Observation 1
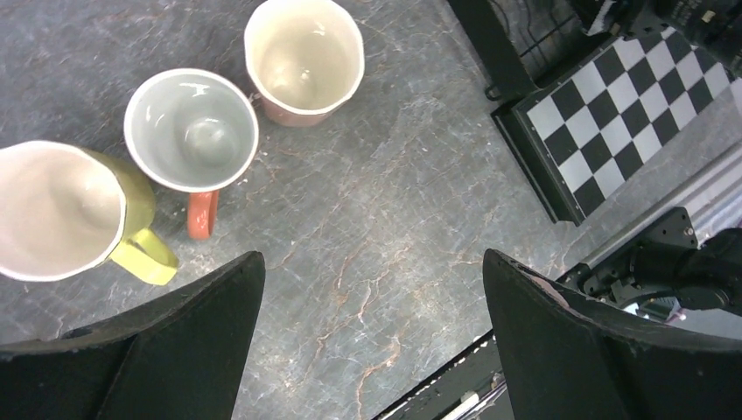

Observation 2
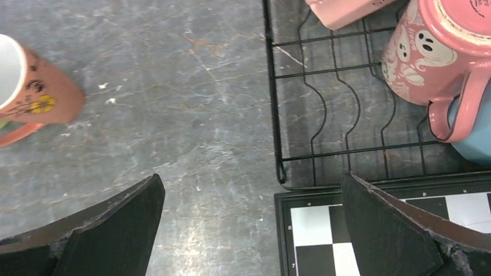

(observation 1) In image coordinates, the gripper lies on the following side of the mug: right.
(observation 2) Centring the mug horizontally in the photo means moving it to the left.
